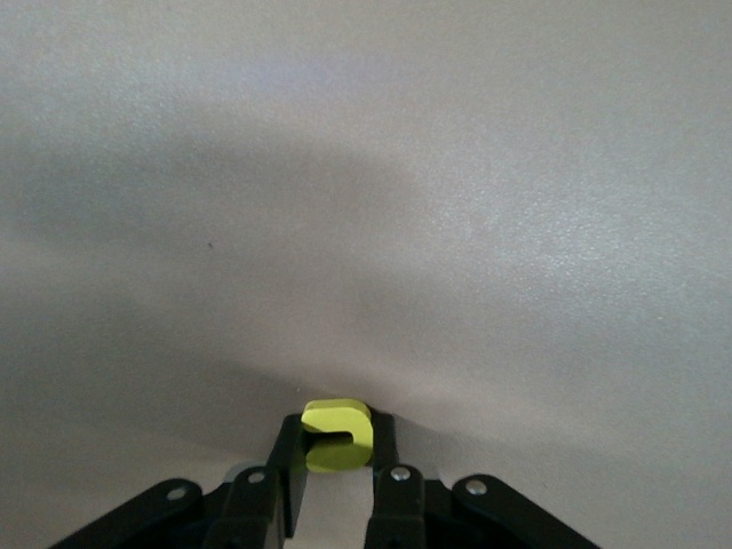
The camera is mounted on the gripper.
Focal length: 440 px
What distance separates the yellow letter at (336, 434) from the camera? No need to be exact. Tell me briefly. 15 centimeters from the camera.
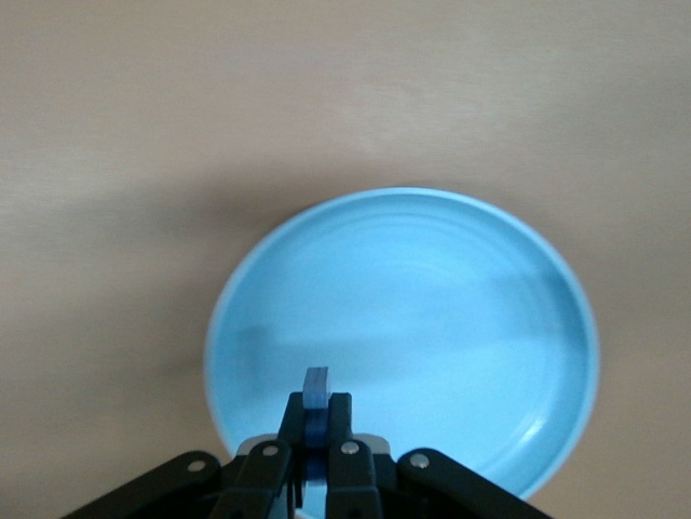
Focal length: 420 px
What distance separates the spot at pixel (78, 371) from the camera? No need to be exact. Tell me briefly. 24 centimeters from the camera.
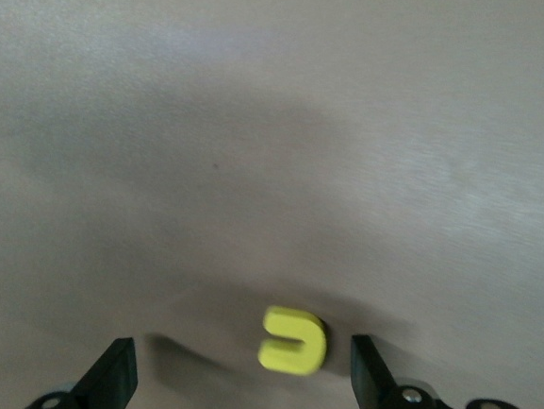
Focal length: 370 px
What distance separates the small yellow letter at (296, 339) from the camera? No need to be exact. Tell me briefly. 15 centimeters from the camera.
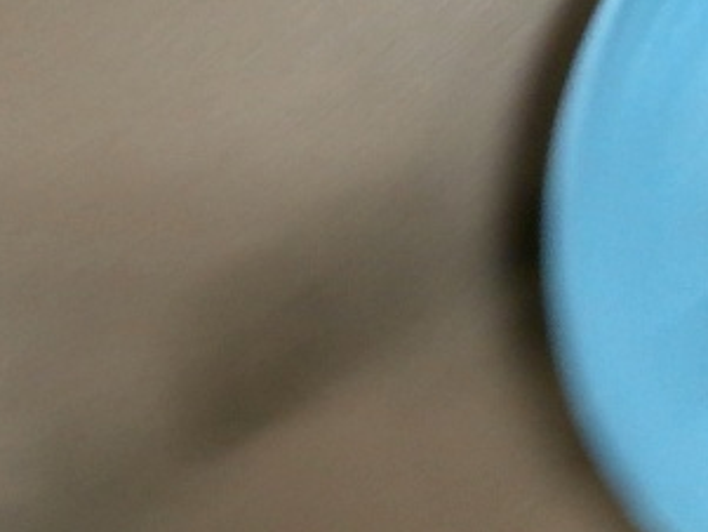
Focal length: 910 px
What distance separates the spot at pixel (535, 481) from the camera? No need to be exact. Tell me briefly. 22 centimeters from the camera.
